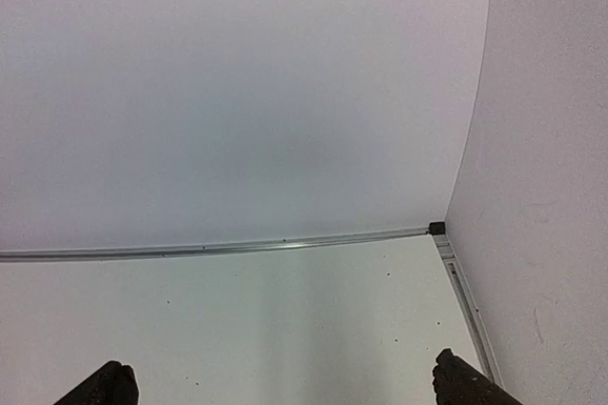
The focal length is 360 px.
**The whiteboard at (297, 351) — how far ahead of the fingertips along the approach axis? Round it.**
around 28 cm

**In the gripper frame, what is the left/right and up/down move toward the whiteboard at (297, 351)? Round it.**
right: 2 cm / down: 32 cm

